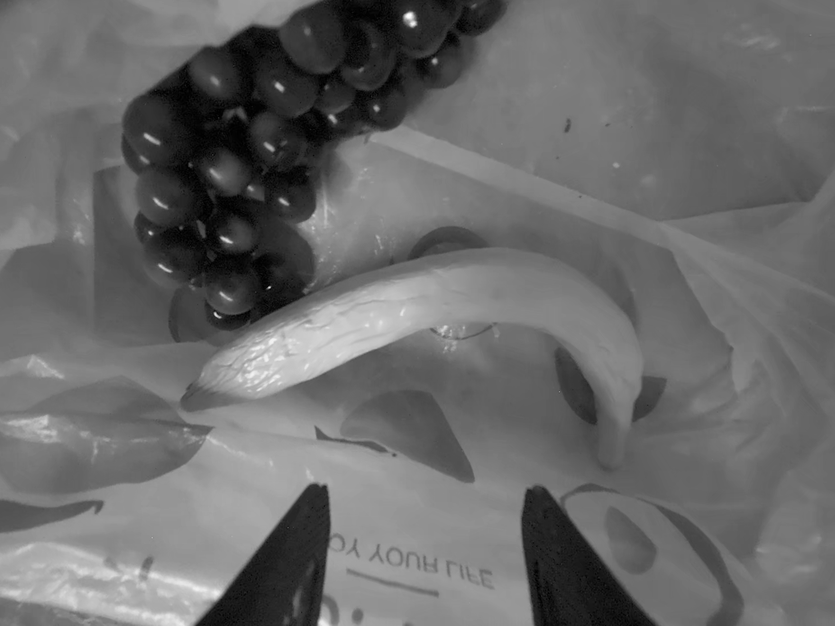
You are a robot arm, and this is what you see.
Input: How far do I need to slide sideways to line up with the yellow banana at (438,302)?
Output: 0.5 centimetres to the right
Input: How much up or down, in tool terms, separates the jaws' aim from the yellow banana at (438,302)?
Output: 1.9 centimetres up
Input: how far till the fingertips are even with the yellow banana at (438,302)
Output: 6.1 centimetres
